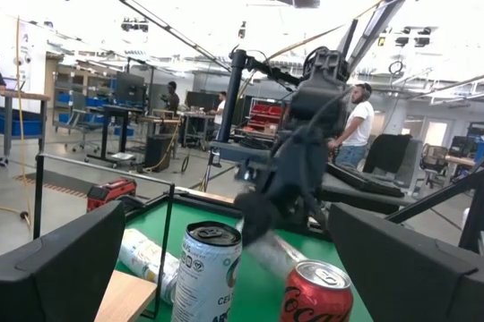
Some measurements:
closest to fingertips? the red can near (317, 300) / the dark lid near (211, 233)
The closer one is the dark lid.
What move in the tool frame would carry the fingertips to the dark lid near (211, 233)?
Shift 0.1 cm left, 10.0 cm down and 14.0 cm forward.
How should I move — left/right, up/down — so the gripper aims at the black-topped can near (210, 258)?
Slide 0.3 cm left and 10.9 cm down.
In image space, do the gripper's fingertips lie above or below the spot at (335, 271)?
In the photo, the gripper's fingertips are above the spot at (335, 271).
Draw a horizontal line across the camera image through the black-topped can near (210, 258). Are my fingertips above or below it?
The fingertips appear above the black-topped can near (210, 258) in the camera image.
